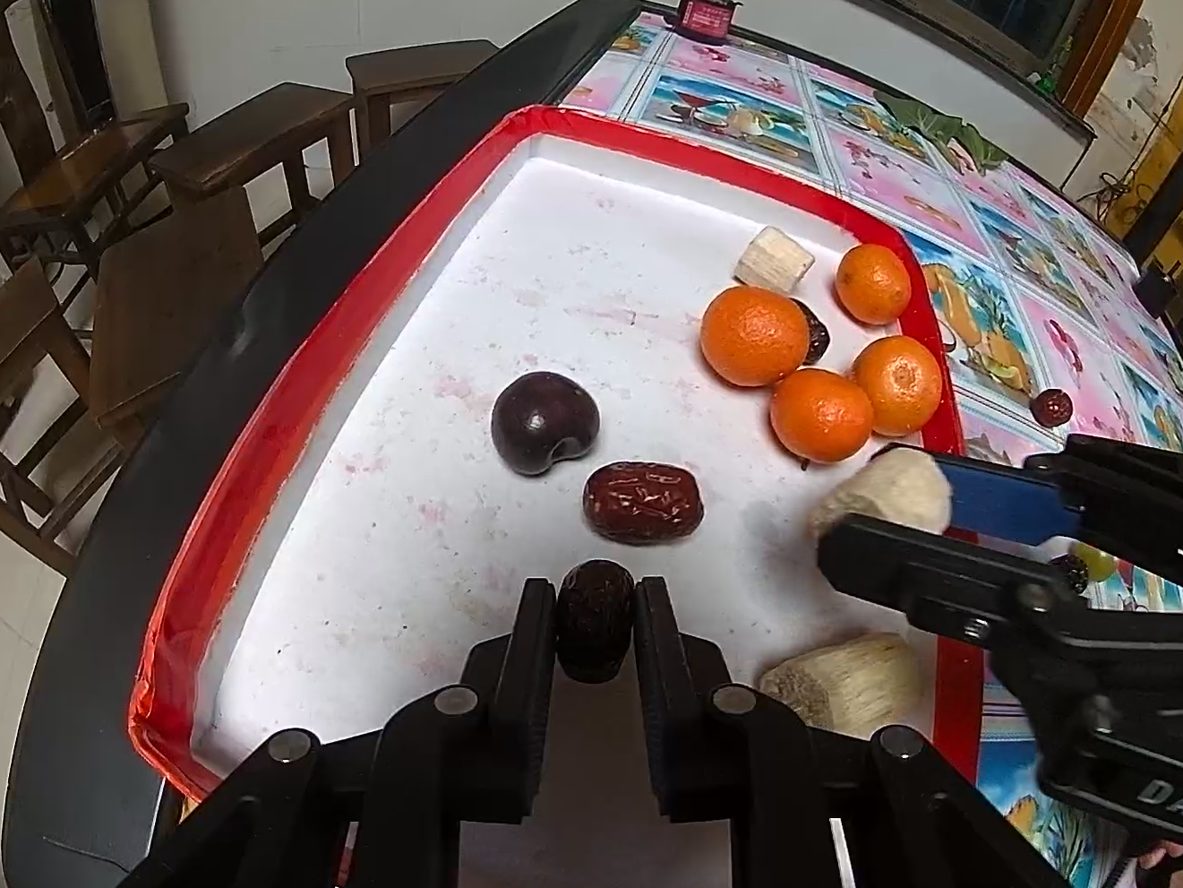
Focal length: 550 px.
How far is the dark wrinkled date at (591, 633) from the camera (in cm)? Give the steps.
True size ≈ 2.8 cm
Opposite edges: (584, 683), (604, 560)
Size in the image = √((604 − 584)² + (683 − 560)²) = 125 px
Distance = focal length × true size / size in the image = 550 × 2.8 / 125 = 12.3 cm
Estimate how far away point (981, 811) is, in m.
0.047
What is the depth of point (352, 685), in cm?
12.0
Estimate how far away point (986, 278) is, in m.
0.291
